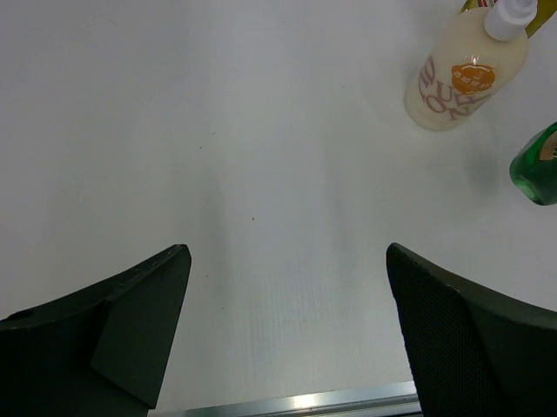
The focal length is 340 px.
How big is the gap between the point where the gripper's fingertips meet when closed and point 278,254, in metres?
0.23

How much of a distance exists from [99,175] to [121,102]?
96 mm

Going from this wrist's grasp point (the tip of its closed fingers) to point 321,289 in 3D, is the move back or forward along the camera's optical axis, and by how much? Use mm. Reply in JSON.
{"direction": "forward", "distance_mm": 222}

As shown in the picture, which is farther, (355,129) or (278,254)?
(355,129)

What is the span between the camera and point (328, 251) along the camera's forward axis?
1.242ft

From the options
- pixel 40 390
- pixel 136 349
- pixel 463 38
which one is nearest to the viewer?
pixel 40 390

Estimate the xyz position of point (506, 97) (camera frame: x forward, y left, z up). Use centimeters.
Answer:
(41.1, -27.3, 13.6)

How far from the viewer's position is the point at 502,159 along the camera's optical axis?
39.7 centimetres

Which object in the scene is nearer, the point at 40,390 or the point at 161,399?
the point at 40,390

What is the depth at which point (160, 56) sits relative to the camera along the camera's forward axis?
0.43 metres

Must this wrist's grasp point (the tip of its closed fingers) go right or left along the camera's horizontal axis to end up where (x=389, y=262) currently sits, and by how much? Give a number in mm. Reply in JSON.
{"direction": "right", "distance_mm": 45}

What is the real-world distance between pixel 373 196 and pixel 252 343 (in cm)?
21.0

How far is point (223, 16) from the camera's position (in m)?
0.44

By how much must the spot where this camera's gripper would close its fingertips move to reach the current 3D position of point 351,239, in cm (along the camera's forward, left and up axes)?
(23.2, -7.5, -1.5)

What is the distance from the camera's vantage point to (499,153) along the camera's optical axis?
0.40 metres

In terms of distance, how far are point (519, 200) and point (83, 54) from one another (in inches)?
22.10

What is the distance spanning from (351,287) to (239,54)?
314mm

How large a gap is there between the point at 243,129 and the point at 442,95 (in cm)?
21.9

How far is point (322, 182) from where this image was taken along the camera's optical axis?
0.39m

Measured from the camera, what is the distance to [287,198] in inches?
15.38

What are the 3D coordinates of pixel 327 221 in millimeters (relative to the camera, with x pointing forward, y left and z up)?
(385, -51, -14)

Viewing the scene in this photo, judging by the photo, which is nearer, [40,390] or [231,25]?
[40,390]

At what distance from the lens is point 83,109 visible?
16.33 inches

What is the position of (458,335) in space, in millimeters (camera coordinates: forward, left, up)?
(83, -43, -31)

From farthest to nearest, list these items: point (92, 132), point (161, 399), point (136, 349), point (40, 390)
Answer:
point (92, 132)
point (161, 399)
point (136, 349)
point (40, 390)

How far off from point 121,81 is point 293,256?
30.5 cm

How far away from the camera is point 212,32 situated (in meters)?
0.43
